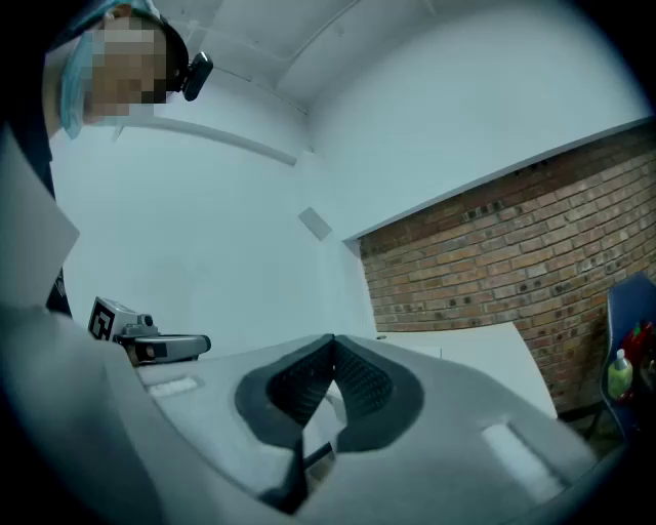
Operator: Estimate depth: pixel 284,298.
[A] 50.9 cm
[B] 82.7 cm
Robot: [B]
Operator: When you look at this picture and think about how far things are from the camera, which would you say is nearer, pixel 284,128 or pixel 420,174?
[A] pixel 420,174
[B] pixel 284,128
Robot: [A]
Operator: Give me the depth of pixel 325,253.
[A] 108.2 cm
[B] 52.5 cm
[C] 25.4 cm
[D] 12.3 cm
Robot: [A]
Operator: Quick one: depth of pixel 310,311?
[A] 90.1 cm
[B] 137.4 cm
[C] 59.1 cm
Robot: [A]
Operator: which is deeper pixel 237,327 or pixel 438,352
[A] pixel 237,327
[B] pixel 438,352
Robot: [A]
Operator: If I drew a straight line from pixel 325,253 to pixel 284,128, how long would it be?
[A] 245.8 cm
[B] 118.0 cm
[C] 512.1 cm
[D] 1066.9 cm
Robot: [B]
Operator: What's the length of the vector from pixel 420,174 to pixel 237,327?
[A] 39.7 cm
[B] 23.1 cm
[C] 68.0 cm
[D] 116.6 cm
Robot: [D]
